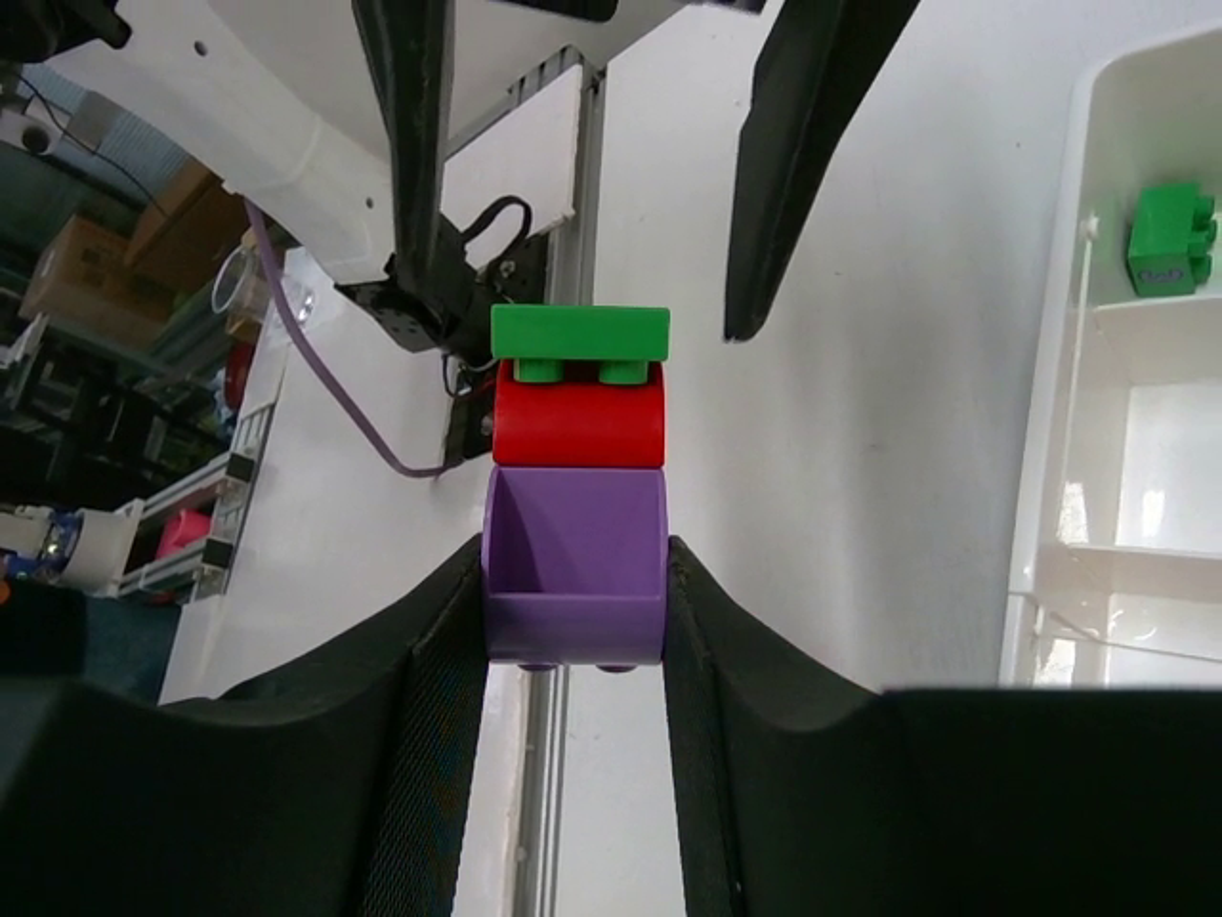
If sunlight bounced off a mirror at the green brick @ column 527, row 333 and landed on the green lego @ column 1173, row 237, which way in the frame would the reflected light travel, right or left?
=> right
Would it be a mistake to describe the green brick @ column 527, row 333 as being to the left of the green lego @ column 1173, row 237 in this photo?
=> no
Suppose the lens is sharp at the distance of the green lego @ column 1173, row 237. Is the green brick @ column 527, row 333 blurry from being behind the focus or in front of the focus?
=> in front of the focus
